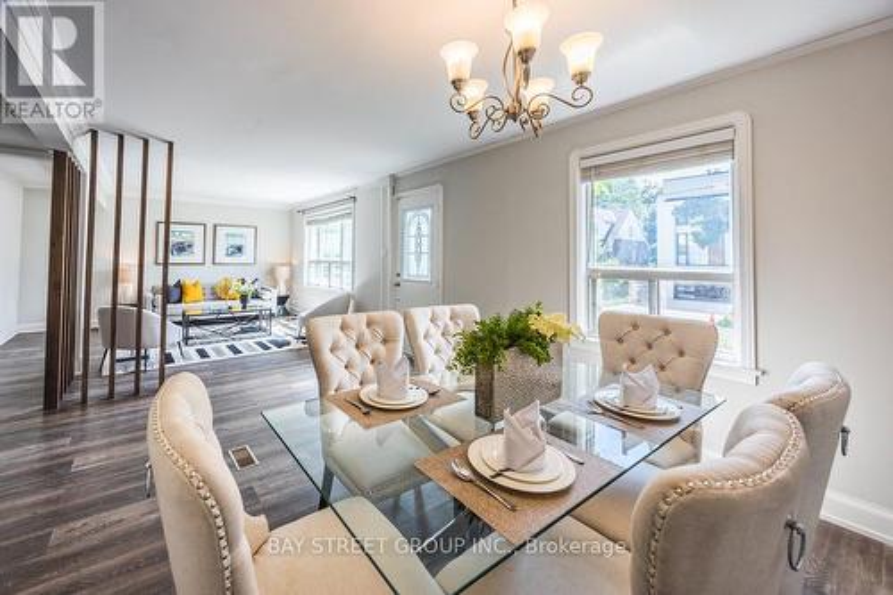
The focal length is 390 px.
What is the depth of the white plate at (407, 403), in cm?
151.7
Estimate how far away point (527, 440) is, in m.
1.000
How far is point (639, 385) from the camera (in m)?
1.454
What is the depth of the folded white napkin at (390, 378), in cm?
150.6
